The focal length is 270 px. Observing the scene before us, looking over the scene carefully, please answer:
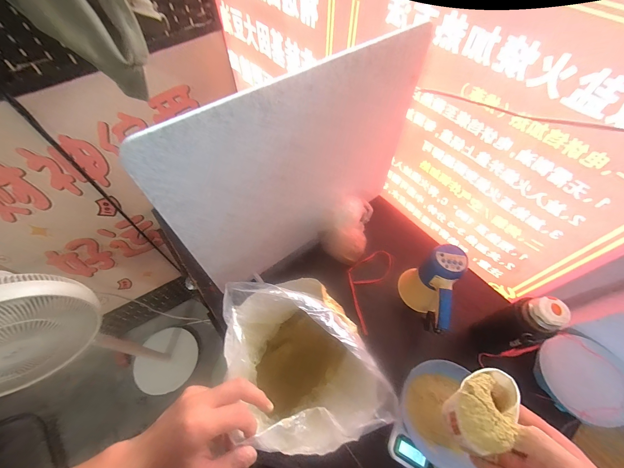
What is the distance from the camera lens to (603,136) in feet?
1.785

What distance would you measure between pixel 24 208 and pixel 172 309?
990 mm

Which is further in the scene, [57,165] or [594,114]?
[57,165]

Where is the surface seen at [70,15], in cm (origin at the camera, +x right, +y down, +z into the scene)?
(-41.5, -37.6, 46.5)

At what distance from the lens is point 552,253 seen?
0.746 m

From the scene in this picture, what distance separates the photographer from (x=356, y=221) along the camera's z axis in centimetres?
71.6

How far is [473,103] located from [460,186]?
25.7 cm

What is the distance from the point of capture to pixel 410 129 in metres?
0.910

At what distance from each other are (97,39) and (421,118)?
81.8 centimetres

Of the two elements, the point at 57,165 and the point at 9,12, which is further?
the point at 57,165

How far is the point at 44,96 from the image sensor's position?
58.4 centimetres

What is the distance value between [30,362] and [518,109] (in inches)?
51.62

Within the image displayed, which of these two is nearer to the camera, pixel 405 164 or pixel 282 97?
pixel 282 97

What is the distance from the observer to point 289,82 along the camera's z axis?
404mm

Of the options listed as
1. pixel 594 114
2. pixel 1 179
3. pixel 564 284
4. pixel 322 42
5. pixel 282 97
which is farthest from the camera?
pixel 322 42

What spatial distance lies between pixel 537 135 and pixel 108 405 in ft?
6.523

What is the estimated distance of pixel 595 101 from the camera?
530 mm

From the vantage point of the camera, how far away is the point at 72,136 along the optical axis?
664 millimetres

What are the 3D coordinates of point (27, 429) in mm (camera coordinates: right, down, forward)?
(-1403, 963, 1332)

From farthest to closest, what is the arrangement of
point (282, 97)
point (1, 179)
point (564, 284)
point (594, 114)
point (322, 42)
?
point (322, 42), point (564, 284), point (1, 179), point (594, 114), point (282, 97)

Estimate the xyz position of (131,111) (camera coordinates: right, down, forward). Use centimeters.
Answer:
(-47.6, -32.4, 71.4)

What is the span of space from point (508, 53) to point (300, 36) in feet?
2.594

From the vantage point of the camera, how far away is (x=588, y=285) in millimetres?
703
